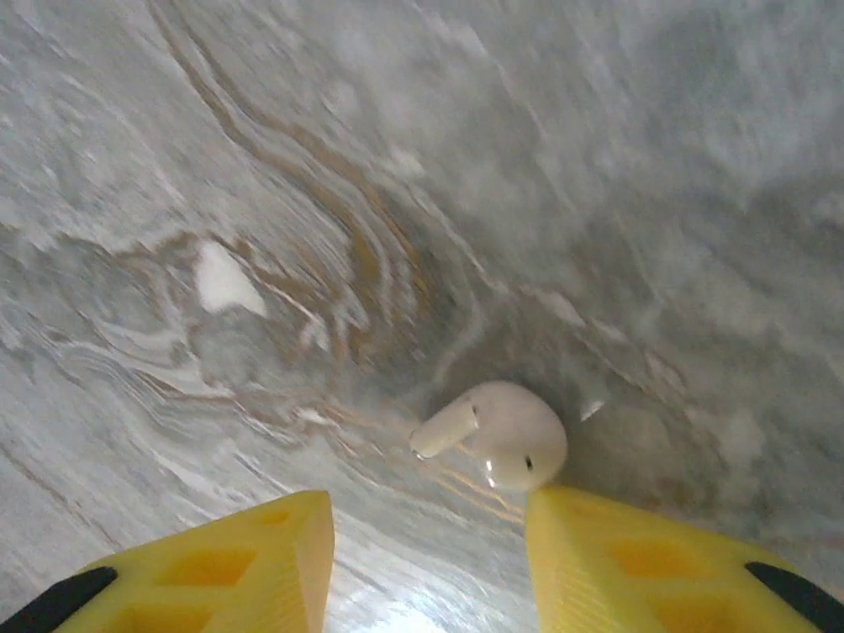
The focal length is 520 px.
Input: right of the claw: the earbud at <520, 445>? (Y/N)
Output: Y
